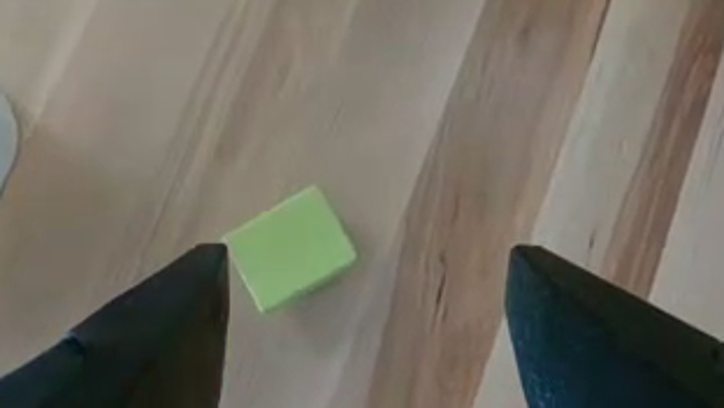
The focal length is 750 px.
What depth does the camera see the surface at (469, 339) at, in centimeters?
26.3 cm

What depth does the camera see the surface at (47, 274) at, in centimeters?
25.7 cm

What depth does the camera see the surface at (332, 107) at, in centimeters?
27.3 cm

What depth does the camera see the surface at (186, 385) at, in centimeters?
7.9 cm

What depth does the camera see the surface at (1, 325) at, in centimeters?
25.3 cm

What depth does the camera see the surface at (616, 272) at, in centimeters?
27.0 cm

